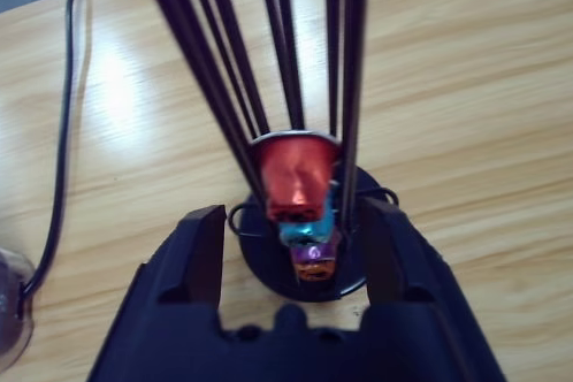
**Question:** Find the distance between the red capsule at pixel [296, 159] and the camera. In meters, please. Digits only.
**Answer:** 0.112

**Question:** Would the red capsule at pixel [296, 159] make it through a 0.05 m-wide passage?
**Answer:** Yes.

